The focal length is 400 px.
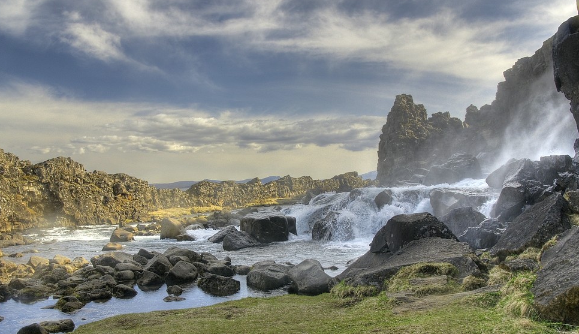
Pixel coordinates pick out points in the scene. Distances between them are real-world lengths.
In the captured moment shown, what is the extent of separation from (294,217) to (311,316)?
123 feet

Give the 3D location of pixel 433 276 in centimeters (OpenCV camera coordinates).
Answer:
(500, 378, 1399)

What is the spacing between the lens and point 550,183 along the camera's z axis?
26.5 metres

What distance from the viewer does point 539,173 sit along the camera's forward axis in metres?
27.7

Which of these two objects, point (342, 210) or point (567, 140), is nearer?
point (342, 210)

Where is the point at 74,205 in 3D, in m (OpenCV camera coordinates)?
(-40.26, 7.19, 75.19)

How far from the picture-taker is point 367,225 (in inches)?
1681

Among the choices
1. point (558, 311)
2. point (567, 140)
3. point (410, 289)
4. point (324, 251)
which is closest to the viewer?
point (558, 311)

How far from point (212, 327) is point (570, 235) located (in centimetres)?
1019

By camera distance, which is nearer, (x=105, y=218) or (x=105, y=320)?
(x=105, y=320)

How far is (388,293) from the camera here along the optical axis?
13.3m

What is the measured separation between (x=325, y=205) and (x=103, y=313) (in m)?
40.6

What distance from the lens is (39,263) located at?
27434 mm

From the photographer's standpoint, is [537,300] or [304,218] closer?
[537,300]

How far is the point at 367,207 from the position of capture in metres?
46.3

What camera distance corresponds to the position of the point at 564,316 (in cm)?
756

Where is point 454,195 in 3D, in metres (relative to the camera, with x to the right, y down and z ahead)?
(15.69, 2.74, 38.39)

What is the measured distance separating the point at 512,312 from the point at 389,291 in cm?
530

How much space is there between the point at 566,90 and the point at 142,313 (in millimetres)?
18462

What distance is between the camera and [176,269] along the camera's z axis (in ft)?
77.5

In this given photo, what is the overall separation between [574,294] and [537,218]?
10206 mm

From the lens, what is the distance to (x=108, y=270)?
24028 millimetres

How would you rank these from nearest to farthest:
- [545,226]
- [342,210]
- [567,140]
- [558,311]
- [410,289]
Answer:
[558,311], [410,289], [545,226], [342,210], [567,140]
